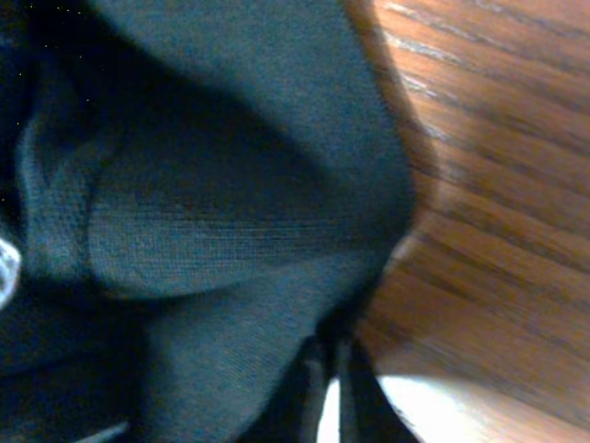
Camera-to-spot at (79, 426) range? (Unit: centimetres)
roughly 11.6 cm

Would you say the spot at (483, 332) is behind the spot at (90, 292), depth-wise, from the camera's view? Write 1 for yes and 0 for no.
0

Depth reading at the spot at (150, 278)? (Unit: centimetres)
roughly 9.7 cm

Distance of the spot at (321, 75) from the lens? (Unit: centimetres)
roughly 8.4 cm

